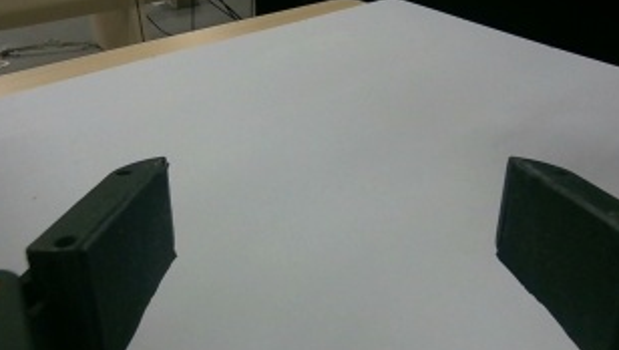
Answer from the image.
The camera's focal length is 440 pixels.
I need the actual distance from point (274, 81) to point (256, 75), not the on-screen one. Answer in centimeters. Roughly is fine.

2

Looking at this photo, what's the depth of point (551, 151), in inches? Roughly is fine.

14

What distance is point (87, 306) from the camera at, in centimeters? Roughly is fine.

7

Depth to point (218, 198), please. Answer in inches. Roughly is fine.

11

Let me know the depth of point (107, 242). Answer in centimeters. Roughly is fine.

7

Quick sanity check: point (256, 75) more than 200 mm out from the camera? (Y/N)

Y

